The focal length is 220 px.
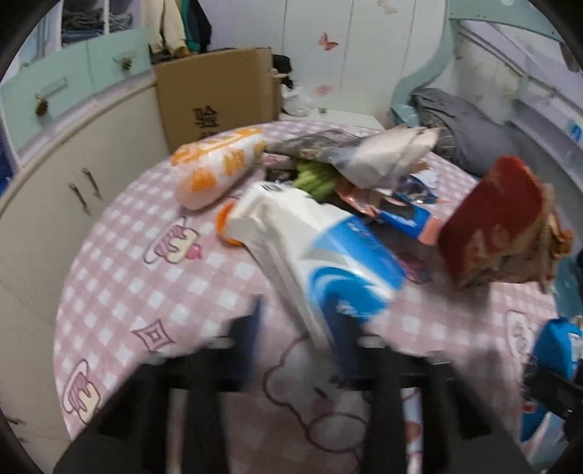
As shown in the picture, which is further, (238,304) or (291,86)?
(291,86)

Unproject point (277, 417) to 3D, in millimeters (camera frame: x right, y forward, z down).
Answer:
(-9, 94, 93)

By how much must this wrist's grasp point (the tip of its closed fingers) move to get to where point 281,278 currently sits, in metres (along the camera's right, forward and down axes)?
(-0.007, 0.006, -0.014)

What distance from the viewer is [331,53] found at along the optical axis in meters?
1.018

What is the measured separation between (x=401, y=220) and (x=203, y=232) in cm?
15.9

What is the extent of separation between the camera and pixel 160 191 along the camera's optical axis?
20.8 centimetres

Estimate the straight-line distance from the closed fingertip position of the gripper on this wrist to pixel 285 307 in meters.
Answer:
0.010

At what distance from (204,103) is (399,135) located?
85.3 cm

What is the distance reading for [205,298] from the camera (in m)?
0.137

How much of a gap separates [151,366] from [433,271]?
0.638 ft

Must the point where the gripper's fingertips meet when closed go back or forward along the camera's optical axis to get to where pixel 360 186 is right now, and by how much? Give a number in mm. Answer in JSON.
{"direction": "forward", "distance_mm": 25}

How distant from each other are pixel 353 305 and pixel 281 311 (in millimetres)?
45

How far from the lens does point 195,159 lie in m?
0.155

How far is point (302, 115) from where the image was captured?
3.898 feet

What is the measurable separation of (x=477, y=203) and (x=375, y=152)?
0.081 meters

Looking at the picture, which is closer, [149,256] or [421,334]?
[421,334]

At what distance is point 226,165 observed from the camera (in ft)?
0.568

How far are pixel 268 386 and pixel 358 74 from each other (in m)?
1.615

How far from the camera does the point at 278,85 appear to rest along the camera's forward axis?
100.4cm

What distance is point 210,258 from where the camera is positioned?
158 mm

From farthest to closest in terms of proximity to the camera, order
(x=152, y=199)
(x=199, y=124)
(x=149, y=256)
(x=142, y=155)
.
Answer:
(x=199, y=124) → (x=142, y=155) → (x=152, y=199) → (x=149, y=256)

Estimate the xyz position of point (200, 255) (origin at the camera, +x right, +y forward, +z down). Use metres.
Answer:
(-0.070, 0.160, 0.009)

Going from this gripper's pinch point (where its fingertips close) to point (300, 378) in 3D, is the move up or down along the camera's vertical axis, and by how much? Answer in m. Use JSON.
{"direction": "down", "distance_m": 0.040}

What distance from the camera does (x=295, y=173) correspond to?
0.198 metres

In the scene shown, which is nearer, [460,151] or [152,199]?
[152,199]

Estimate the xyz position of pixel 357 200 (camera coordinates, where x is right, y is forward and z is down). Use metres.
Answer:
(0.050, 0.167, -0.033)

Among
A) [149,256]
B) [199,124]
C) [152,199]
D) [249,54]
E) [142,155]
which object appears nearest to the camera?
[149,256]
